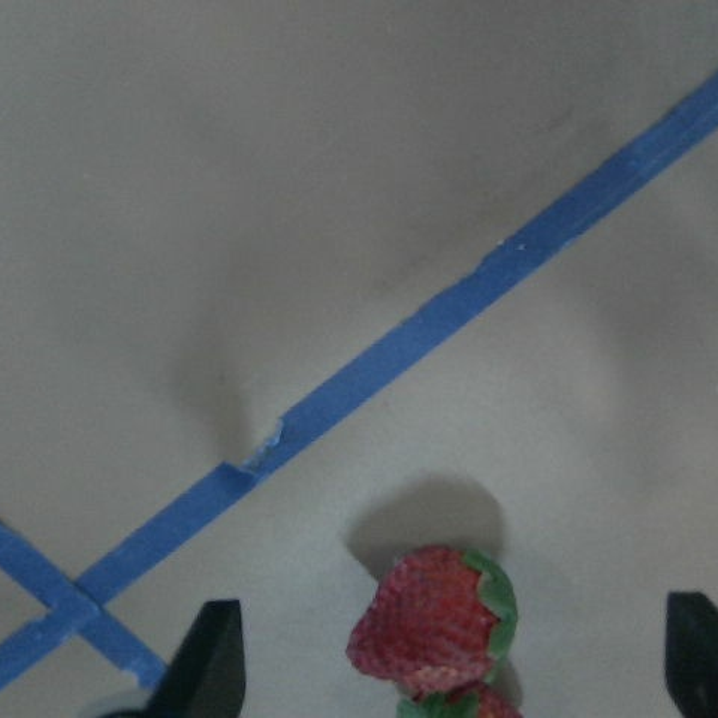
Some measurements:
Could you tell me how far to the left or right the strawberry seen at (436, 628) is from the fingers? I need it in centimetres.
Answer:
My estimate is 0.4 centimeters to the left.
